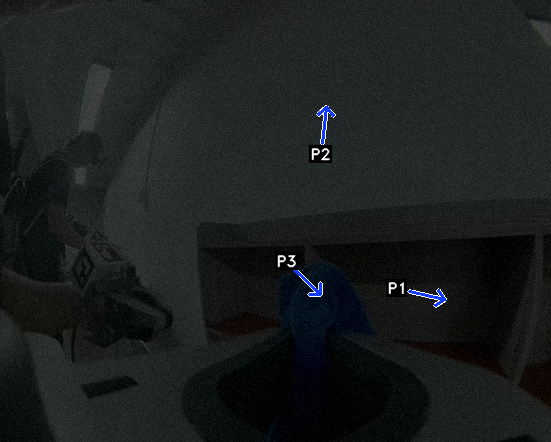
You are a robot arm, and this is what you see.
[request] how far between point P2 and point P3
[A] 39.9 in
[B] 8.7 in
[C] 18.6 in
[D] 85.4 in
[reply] C
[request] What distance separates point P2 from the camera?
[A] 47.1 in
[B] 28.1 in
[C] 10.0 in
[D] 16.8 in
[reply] D
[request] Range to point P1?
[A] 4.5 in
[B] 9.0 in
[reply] B
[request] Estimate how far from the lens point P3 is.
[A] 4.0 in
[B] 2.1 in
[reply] A
